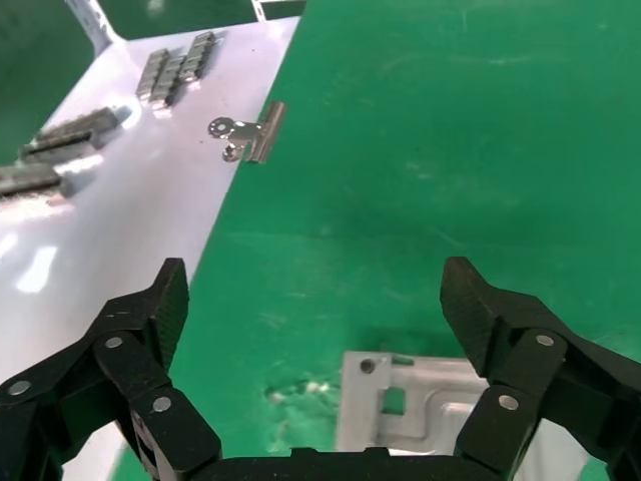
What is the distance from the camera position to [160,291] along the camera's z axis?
0.430ft

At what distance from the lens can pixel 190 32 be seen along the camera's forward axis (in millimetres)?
660

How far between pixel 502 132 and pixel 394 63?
119 mm

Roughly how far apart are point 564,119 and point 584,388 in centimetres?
24.4

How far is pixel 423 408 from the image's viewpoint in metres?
0.199

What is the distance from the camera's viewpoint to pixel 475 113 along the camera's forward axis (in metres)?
0.315

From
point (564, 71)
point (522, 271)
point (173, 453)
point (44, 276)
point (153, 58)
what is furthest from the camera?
point (153, 58)

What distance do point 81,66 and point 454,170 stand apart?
2.180ft

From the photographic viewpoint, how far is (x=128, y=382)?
0.092 meters

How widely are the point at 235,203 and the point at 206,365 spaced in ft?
0.389

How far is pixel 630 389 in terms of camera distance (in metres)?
0.098

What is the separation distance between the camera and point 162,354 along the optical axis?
0.401 ft

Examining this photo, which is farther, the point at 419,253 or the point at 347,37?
the point at 347,37

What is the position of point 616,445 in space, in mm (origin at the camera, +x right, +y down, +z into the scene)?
(65, 45, 101)

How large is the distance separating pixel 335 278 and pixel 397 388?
0.236 feet

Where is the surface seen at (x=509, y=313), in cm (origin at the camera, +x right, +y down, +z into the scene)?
(5.1, 2.0, 12.4)

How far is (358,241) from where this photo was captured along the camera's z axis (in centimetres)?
26.6

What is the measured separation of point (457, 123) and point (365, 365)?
188 millimetres

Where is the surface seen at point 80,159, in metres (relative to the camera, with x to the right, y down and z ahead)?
(-0.307, -0.103, 0.533)

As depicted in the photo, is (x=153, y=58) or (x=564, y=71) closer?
(x=564, y=71)

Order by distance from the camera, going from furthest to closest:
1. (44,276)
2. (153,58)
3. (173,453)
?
1. (153,58)
2. (44,276)
3. (173,453)

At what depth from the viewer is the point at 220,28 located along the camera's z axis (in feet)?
2.120
